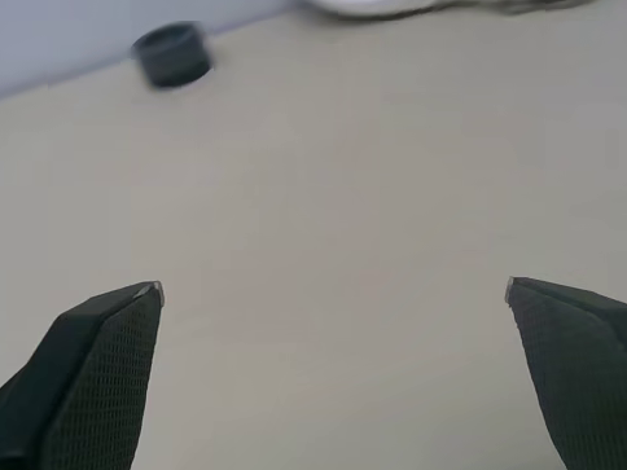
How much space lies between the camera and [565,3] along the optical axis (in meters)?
0.412

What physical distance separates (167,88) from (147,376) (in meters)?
0.406

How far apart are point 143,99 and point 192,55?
5.8 cm

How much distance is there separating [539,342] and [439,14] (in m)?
0.414

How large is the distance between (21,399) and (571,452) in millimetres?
82

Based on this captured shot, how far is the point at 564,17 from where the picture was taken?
0.399 meters

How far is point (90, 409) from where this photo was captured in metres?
0.066

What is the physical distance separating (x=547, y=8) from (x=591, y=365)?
0.415m

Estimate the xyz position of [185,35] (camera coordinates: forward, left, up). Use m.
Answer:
(0.453, 0.113, 0.176)

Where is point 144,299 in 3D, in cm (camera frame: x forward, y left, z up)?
(9.4, 3.1, -1.2)

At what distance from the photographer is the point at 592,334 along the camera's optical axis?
0.252 feet

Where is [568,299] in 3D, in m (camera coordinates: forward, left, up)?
(0.086, -0.042, -0.011)

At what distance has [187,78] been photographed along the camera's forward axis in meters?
0.454

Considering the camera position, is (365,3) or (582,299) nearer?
(582,299)

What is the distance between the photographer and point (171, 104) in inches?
16.99

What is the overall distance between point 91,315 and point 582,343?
2.96 inches

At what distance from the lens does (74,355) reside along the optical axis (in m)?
0.066

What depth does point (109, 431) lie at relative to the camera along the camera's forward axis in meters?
0.072

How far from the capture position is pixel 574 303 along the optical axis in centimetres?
8.3
